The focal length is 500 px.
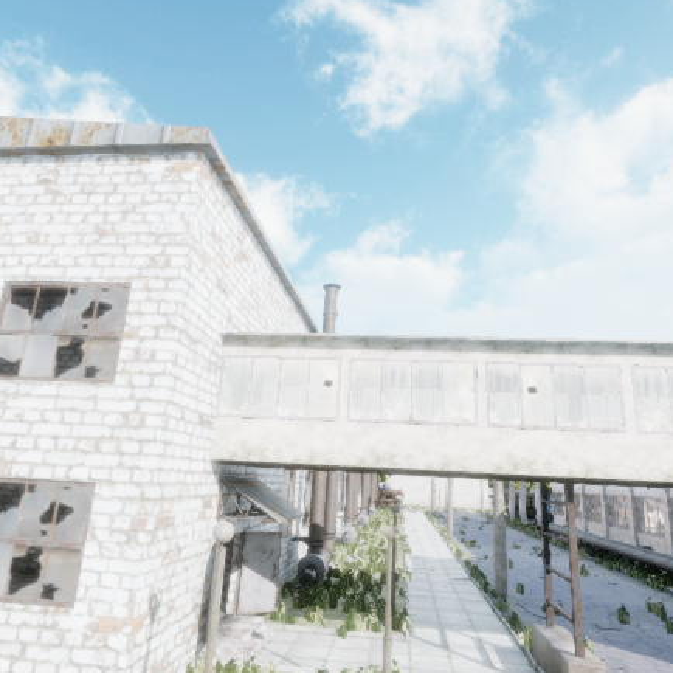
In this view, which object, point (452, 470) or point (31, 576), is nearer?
point (452, 470)

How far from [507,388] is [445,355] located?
4.10 m

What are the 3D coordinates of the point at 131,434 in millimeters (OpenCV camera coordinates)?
(-3875, 1872, 9445)

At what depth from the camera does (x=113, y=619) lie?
8553 mm

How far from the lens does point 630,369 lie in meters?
11.1

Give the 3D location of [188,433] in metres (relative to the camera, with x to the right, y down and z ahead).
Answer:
(-3.14, 2.07, 10.58)

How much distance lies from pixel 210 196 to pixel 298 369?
6258 mm

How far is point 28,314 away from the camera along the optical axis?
21.3 metres

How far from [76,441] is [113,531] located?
1.87 m

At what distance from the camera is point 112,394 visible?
9722mm

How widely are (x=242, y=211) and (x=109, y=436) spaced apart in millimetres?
6849

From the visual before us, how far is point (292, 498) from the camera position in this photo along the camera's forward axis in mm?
21522

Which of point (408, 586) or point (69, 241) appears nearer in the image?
point (69, 241)

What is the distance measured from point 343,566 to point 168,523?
16.0 m

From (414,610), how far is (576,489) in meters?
30.7

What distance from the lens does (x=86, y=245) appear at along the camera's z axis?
35.3 feet

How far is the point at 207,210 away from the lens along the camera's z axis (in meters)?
11.4

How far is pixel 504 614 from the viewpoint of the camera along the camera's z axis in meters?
16.8

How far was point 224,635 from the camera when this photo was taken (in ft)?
39.6

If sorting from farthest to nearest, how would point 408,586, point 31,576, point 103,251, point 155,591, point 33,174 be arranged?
point 408,586, point 31,576, point 33,174, point 103,251, point 155,591

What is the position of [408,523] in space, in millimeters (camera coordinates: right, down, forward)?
(7669, 19855, 52195)

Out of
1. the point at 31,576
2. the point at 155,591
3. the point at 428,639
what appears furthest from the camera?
the point at 31,576

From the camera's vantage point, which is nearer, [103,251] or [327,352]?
[103,251]
